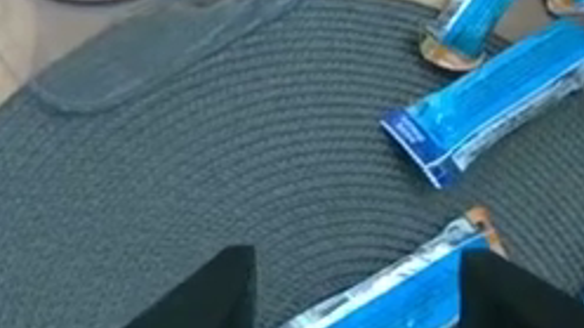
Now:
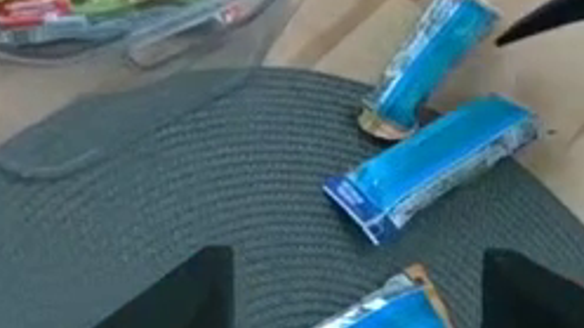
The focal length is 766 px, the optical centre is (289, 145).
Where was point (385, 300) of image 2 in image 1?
[445, 249]
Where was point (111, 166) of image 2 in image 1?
[156, 98]
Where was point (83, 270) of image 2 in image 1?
[129, 212]
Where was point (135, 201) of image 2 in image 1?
[182, 137]
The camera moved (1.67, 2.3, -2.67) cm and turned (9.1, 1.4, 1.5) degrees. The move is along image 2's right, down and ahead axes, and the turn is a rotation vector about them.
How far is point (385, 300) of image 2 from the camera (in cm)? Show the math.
Same point in image 1: (445, 249)
Lens distortion: small
Corrected for the turn = (445, 249) rotated by (-9.1, -1.4, -1.5) degrees = (435, 372)
Shift in y = 372 - 300 = 72 px
Pixels from centre = 372 - 145 = 227 px
Depth = (focal length * move down - pixels from centre * move ahead) / shift = (766 * 2.3 - 227 * (-2.67)) / 72 = (1761.8 - (-606.09)) / 72 = 2367.89 / 72 = 32.9 cm
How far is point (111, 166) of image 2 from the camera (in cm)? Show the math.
Same point in image 1: (156, 98)
Lens distortion: small
Corrected for the turn = (156, 98) rotated by (-9.1, -1.4, -1.5) degrees = (137, 224)
Shift in y = 224 - 166 = 58 px
Pixels from centre = 224 - 145 = 79 px
Depth = (focal length * move down - pixels from centre * move ahead) / shift = (766 * 2.3 - 79 * (-2.67)) / 58 = (1761.8 - (-210.93)) / 58 = 1972.73 / 58 = 34.0 cm
